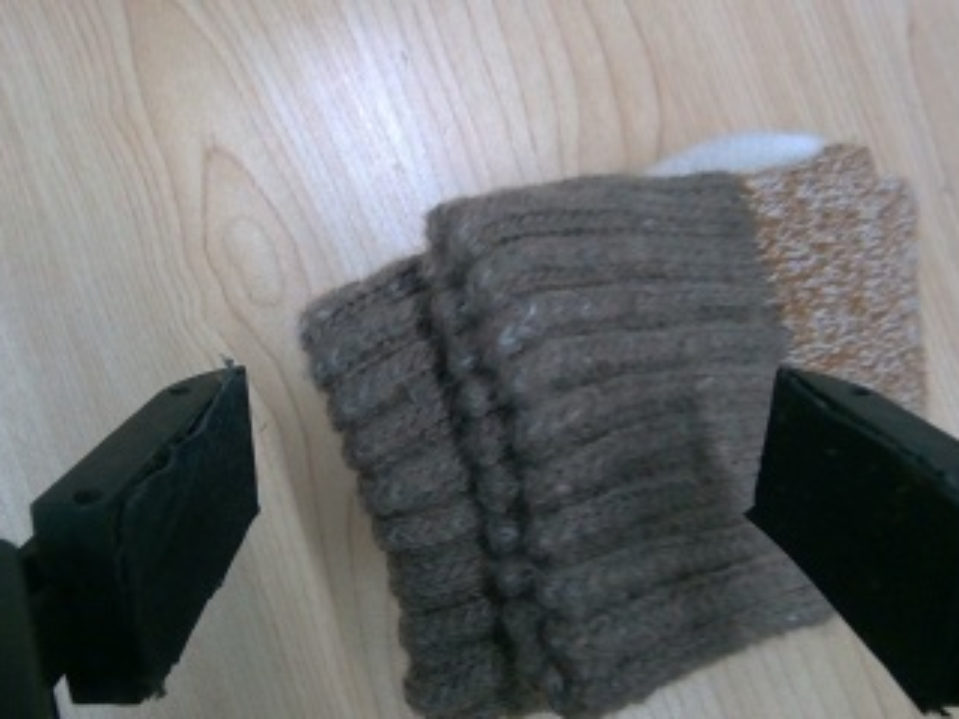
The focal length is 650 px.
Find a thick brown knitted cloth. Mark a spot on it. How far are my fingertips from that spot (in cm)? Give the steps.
Where the fingertips would meet: at (502, 408), depth ≈ 11.2 cm
Thick brown knitted cloth: at (546, 360), depth ≈ 9.6 cm
Forward = object depth − fingertip depth = 9.6 − 11.2 = -1.6 cm
Right of the fingertips ≈ 0.5 cm
Down from the fingertips ≈ -0.8 cm
Straight-line distance = √(forward² + right² + down²) = √((-1.6)² + 0.5² + (-0.8)²) = 1.9 cm
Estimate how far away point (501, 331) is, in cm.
9.6
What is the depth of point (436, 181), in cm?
18.0
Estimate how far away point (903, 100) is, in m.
0.21
